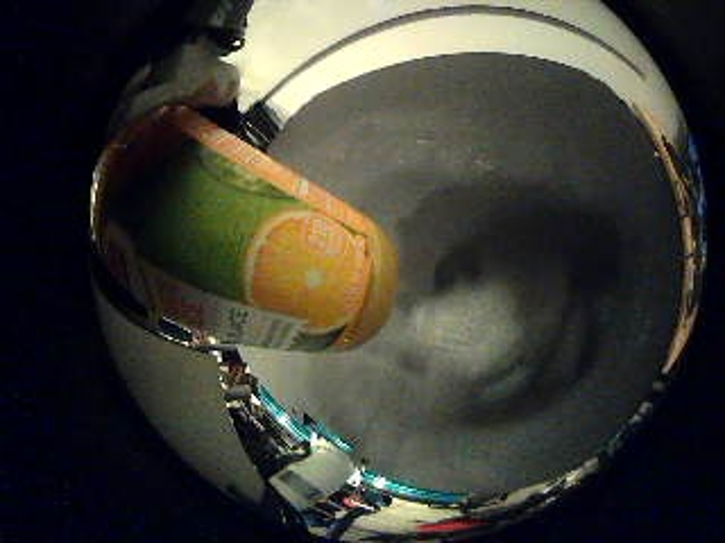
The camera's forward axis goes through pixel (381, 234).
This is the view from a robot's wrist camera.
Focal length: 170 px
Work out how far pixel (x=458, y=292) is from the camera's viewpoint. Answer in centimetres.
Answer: Around 15.7 cm
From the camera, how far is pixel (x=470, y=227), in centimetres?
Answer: Around 17.7 cm
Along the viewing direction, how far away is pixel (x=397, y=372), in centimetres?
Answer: Around 14.6 cm
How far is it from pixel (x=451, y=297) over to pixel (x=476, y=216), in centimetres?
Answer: Around 9.2 cm
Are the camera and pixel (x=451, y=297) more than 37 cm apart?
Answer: No
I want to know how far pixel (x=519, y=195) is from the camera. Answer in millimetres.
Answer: Around 166 mm
